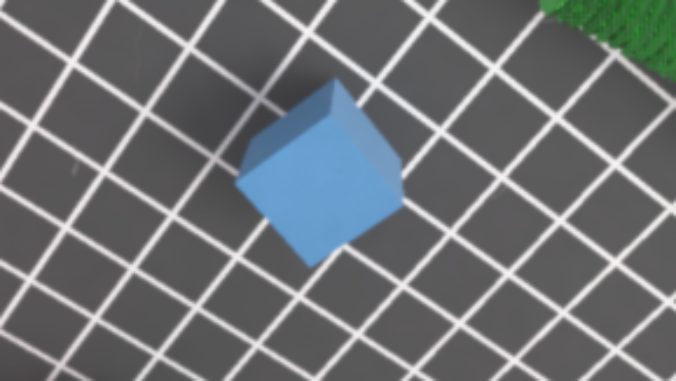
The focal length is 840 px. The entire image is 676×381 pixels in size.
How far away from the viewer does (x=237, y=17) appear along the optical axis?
0.193 metres

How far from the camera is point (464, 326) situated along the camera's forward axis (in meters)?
0.225

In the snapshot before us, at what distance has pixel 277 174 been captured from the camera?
0.592 ft

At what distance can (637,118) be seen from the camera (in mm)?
199

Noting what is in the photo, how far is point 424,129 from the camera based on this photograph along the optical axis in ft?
0.665

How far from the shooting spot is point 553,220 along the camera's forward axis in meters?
0.211

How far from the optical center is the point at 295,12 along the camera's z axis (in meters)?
0.192
